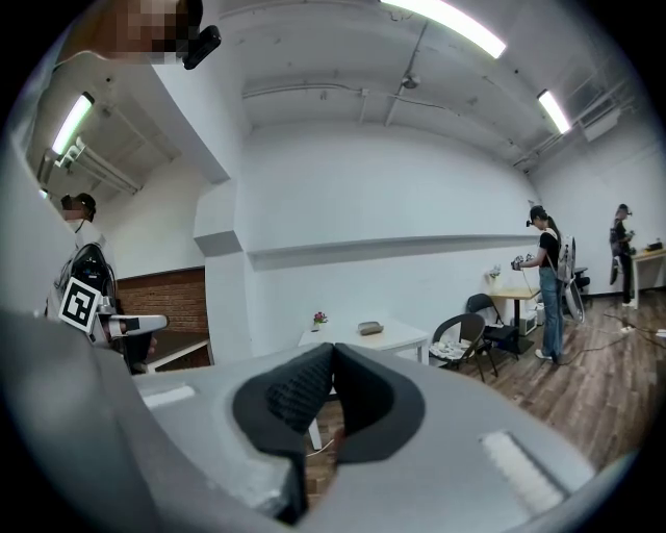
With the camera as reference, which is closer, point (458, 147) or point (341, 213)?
point (341, 213)

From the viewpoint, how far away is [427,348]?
0.845m

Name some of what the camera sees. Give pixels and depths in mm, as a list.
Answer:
- case (369, 328): 1028 mm

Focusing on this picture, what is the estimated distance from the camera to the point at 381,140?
155.8 cm

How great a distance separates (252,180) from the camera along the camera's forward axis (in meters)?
1.361

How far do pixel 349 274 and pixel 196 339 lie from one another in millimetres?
1628

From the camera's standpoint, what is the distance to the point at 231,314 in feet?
3.759

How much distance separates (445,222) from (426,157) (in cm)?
89.7

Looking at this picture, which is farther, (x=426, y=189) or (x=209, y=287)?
(x=426, y=189)

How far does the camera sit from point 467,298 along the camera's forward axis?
1.512 metres

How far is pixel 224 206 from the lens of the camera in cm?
111.5

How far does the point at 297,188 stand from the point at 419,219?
122.9 cm

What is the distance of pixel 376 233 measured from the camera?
135.5 cm

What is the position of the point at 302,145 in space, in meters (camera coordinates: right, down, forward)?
(-0.352, -1.323, 1.466)

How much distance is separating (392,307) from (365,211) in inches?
37.11

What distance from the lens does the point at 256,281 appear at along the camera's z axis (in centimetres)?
138.3

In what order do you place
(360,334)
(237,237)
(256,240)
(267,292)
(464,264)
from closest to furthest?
(360,334) < (237,237) < (256,240) < (267,292) < (464,264)

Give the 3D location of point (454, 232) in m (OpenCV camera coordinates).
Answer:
(1.285, -0.351, 1.429)
